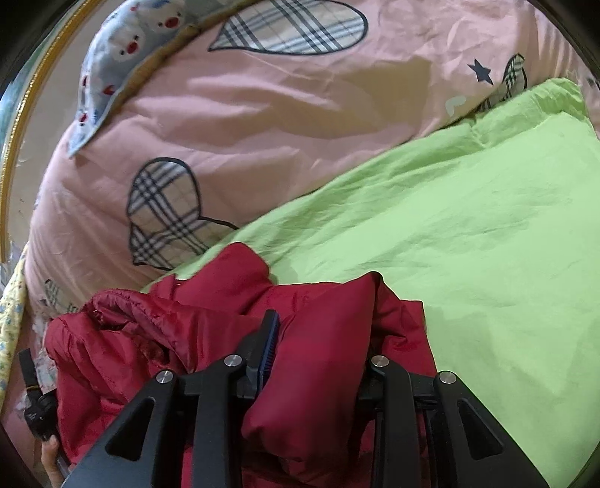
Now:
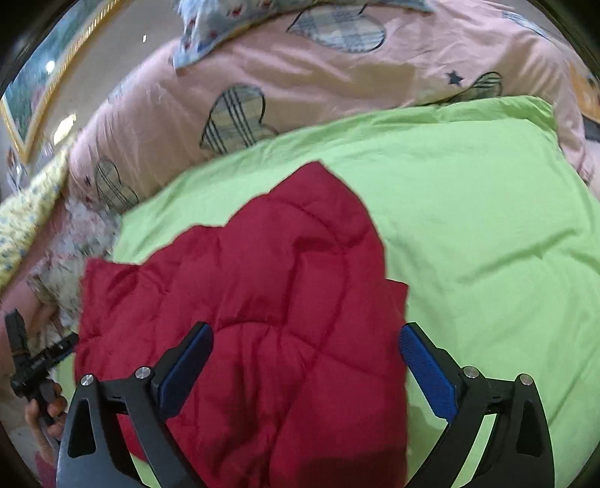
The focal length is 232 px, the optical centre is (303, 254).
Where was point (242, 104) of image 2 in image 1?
[162, 191]
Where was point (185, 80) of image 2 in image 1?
[86, 172]
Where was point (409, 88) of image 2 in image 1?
[429, 99]
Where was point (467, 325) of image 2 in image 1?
out of view
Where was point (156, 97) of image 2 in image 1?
[63, 202]
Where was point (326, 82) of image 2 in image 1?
[291, 117]
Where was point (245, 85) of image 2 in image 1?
[161, 161]
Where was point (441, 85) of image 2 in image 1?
[471, 86]
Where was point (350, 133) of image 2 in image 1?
[353, 203]
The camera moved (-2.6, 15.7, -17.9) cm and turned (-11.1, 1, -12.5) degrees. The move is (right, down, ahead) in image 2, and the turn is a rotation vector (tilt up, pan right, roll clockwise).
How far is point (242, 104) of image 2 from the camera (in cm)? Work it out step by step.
Match in image 1: (162, 191)
Lens distortion: too large to triangulate
Depth by eye ≈ 40.6 cm
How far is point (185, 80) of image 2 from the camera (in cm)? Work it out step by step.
Match in image 1: (86, 172)
Lens distortion: too large to triangulate
Depth by eye ≈ 34.6 cm
